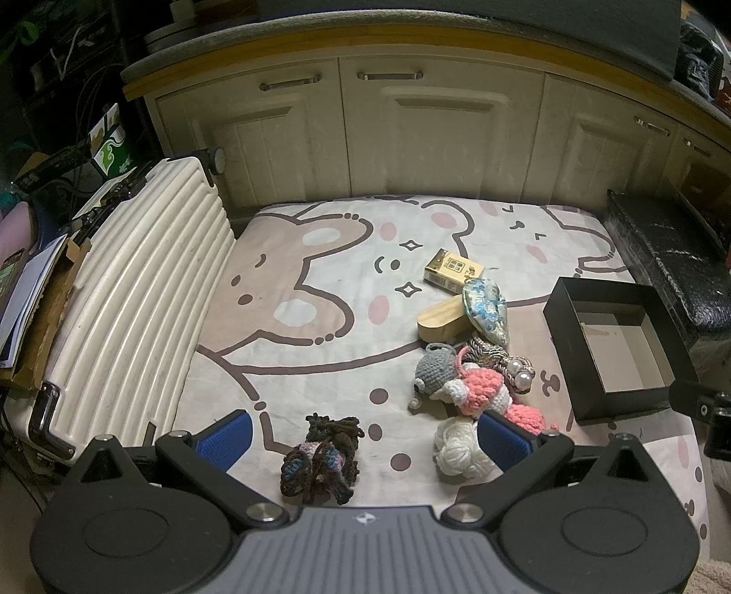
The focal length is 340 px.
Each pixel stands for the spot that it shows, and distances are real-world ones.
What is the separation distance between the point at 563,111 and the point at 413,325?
49.9 centimetres

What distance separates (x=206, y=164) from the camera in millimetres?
475

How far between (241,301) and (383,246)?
0.245 m

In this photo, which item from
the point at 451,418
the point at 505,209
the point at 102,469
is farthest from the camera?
the point at 505,209

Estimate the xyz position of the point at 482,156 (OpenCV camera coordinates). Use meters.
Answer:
(0.225, -0.335, 0.559)

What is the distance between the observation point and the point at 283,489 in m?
0.308

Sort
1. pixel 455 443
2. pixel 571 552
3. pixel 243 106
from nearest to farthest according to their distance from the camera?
pixel 571 552
pixel 455 443
pixel 243 106

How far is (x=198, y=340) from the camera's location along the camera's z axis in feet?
1.571

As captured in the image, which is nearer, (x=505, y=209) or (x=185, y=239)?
(x=185, y=239)

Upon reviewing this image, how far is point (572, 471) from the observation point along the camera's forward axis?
0.080m

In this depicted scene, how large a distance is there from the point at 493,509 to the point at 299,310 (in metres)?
0.443

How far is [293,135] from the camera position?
1.778ft

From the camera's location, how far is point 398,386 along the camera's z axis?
39.7cm

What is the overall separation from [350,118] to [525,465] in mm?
606

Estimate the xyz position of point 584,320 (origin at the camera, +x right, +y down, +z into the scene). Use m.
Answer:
(0.333, -0.019, 0.437)

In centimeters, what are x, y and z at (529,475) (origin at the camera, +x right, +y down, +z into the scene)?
(4.0, 3.5, 7.1)

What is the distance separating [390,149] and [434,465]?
532 millimetres

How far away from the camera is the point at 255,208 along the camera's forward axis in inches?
26.52

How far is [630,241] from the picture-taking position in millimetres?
490

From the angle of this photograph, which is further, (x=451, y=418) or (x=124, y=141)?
(x=124, y=141)

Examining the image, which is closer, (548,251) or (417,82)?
(417,82)

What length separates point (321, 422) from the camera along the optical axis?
1.079 feet

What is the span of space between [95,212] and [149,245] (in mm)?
136
